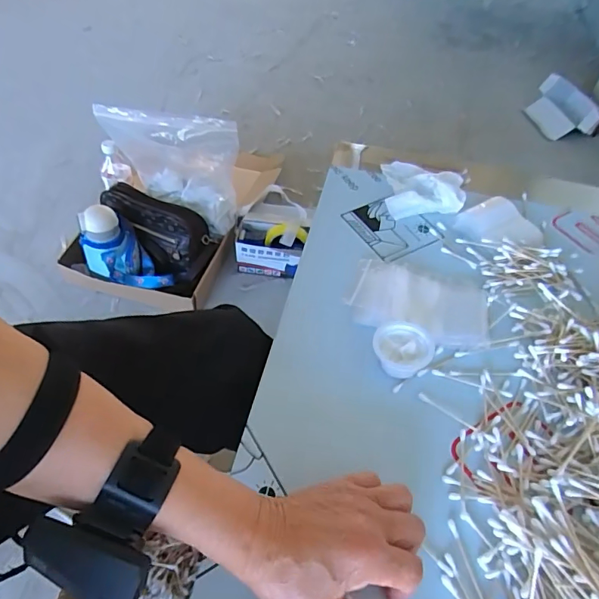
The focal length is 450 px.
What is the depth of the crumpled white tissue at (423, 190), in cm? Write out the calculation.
Edges: (384, 200), (466, 200)
Real size: about 10.4 cm
Size in the image = 466 - 384 = 82 px
Distance from the camera = focal length * real size / size in the image = 450 * 10.4 / 82 = 57.1 cm
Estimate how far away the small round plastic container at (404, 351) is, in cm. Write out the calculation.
Edges: (372, 347), (436, 347)
Real size: about 6.0 cm
Size in the image = 436 - 372 = 64 px
Distance from the camera = focal length * real size / size in the image = 450 * 6.0 / 64 = 42.2 cm
